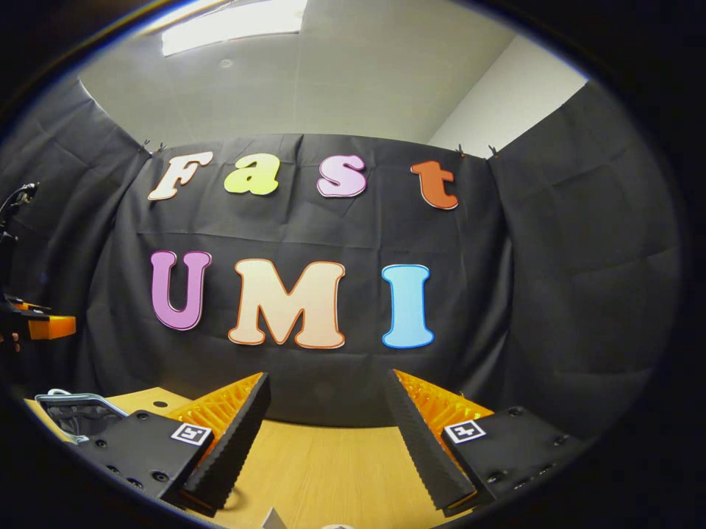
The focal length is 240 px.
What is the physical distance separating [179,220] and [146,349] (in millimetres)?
615

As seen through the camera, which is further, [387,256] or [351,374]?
[387,256]

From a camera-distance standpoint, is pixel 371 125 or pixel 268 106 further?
pixel 371 125

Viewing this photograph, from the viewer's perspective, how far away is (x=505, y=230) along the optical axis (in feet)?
3.005

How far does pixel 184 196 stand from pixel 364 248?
0.811 metres

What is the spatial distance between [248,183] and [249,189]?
0.133 ft

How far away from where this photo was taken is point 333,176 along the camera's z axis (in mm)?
913

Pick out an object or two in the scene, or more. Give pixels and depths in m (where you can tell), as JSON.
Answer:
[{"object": "black cloth wall", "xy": [521, 308], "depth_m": 0.758}, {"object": "suitcase", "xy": [77, 413]}, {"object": "wooden table", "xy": [315, 455]}]

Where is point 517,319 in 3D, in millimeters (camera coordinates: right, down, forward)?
(672, 244, 763)

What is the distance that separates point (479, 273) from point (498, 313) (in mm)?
197

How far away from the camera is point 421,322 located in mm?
748

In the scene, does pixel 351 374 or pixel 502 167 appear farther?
pixel 502 167

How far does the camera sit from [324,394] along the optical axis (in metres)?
0.657

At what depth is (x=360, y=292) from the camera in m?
0.771

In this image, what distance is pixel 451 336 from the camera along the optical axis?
0.742m

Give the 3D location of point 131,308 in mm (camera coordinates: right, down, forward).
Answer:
(-886, 195, 619)

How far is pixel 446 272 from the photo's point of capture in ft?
2.695

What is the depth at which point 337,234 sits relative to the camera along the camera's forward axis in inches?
32.80
